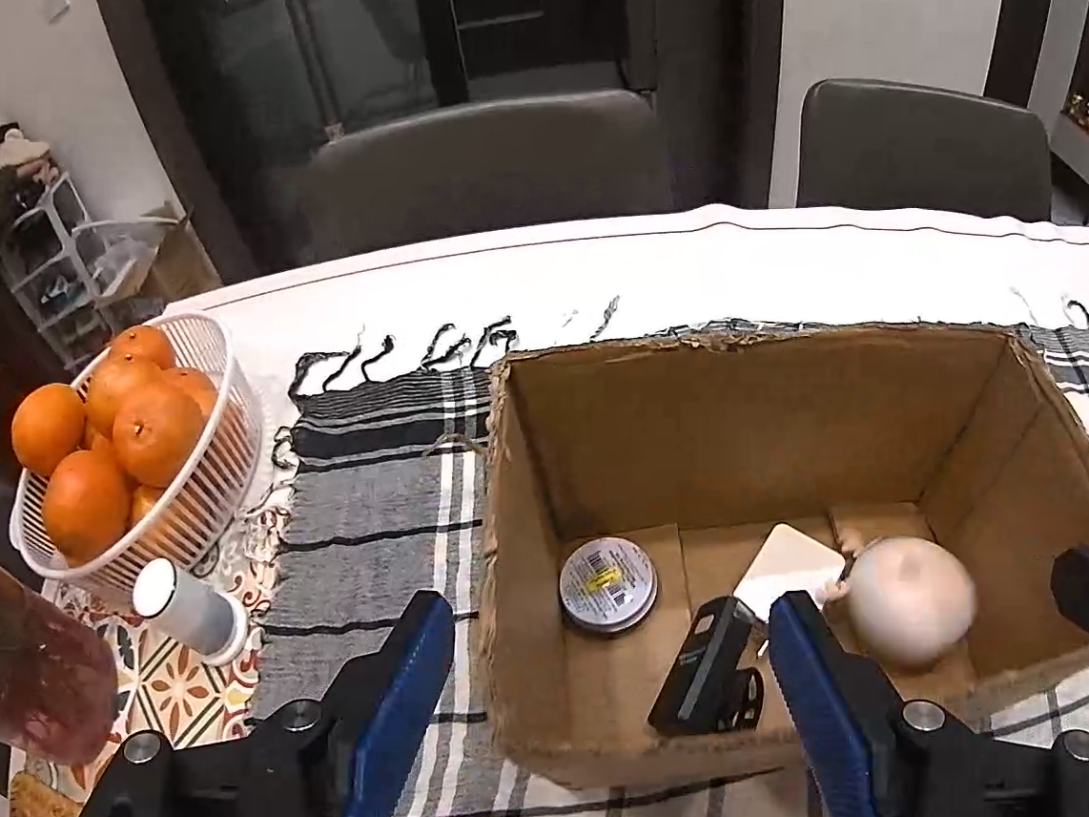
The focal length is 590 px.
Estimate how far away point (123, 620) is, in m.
0.318
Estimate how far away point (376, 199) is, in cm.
52.4
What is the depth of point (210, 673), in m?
0.298
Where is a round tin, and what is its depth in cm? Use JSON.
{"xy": [610, 586], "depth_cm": 29.0}
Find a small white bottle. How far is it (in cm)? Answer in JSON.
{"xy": [189, 615], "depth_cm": 26.8}
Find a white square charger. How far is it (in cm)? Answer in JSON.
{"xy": [785, 567], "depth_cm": 29.0}
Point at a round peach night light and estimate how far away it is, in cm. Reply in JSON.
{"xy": [909, 600], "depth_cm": 24.9}
